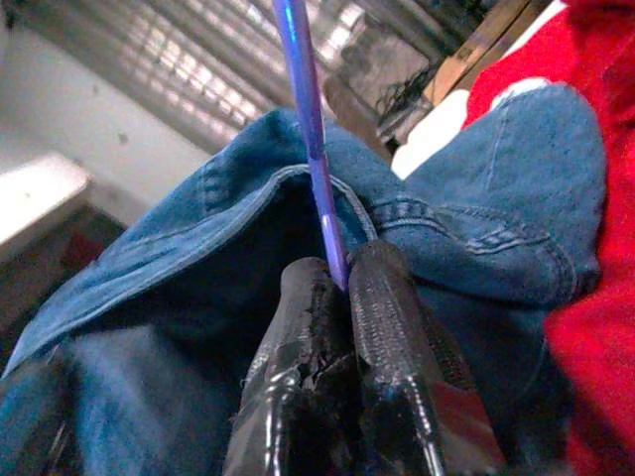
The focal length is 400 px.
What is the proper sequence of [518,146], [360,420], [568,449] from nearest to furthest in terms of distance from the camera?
[360,420], [568,449], [518,146]

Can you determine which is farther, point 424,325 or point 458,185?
point 458,185

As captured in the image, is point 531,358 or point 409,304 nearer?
point 409,304

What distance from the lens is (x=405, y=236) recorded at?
5.42 inches

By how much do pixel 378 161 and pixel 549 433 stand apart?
115 mm

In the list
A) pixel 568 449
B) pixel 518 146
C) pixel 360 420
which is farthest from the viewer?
pixel 518 146

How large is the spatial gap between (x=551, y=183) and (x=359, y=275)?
144 mm

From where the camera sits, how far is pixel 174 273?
5.62 inches

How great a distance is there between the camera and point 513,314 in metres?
0.150

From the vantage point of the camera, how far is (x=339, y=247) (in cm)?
8.8

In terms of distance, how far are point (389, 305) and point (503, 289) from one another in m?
0.098

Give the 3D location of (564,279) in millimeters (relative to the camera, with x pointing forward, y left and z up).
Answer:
(151, -93, -18)

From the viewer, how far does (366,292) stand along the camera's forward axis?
7.2cm

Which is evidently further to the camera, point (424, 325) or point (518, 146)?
point (518, 146)

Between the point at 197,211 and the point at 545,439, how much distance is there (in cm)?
15.0

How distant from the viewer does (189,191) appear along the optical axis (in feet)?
0.544

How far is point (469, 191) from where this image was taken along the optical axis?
0.195 m

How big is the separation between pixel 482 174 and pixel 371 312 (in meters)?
0.154

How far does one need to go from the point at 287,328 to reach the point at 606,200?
0.571 ft

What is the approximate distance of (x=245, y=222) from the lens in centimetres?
13.2

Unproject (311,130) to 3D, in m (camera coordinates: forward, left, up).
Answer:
(0.084, 0.002, 0.021)

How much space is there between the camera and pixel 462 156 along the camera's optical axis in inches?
8.62

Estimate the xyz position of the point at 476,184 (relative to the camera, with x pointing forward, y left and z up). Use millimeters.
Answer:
(196, -77, 23)
